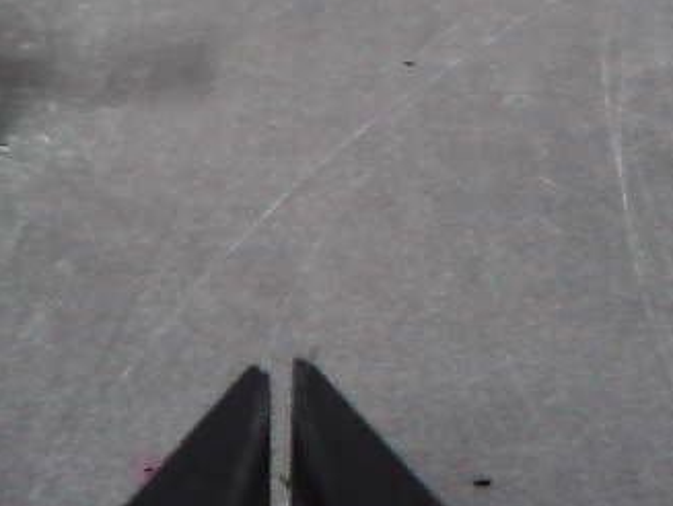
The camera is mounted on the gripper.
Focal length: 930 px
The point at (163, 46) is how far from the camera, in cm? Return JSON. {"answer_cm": 44.8}
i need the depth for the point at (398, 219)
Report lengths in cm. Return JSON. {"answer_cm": 34.8}
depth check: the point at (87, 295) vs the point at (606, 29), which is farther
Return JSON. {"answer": "point at (606, 29)"}
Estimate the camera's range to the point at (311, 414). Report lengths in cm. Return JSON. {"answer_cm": 10.7}
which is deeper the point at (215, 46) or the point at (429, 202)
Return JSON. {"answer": "point at (215, 46)"}
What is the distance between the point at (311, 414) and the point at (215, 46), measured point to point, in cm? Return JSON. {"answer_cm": 36.9}
